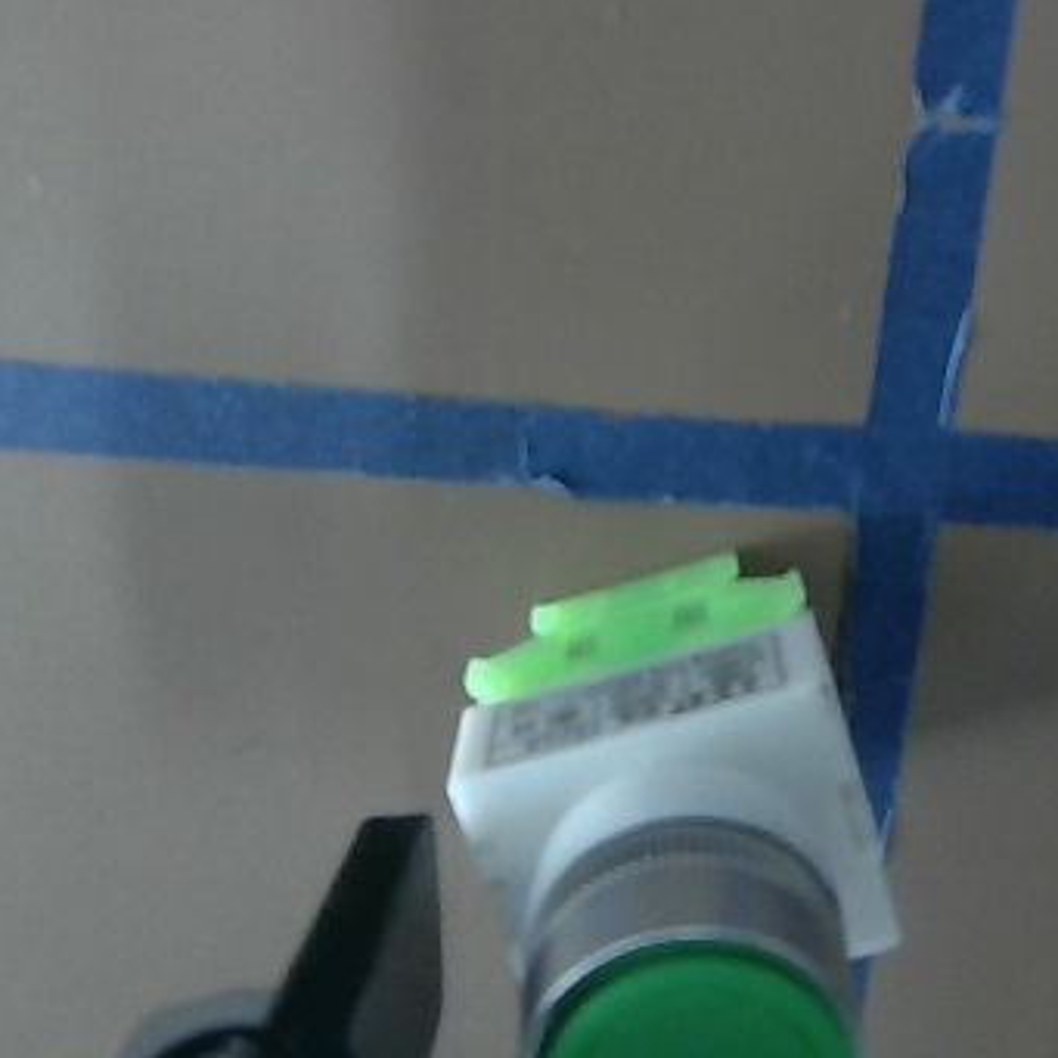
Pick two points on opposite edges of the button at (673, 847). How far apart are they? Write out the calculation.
Physical size: about 3.5 cm
Edge pixels: (502, 893), (868, 797)
Size in pixels = sqrt((868 - 502)^2 + (893 - 797)^2) = 378 px
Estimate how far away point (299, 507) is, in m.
0.16
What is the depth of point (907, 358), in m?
0.16
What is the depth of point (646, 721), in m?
0.13
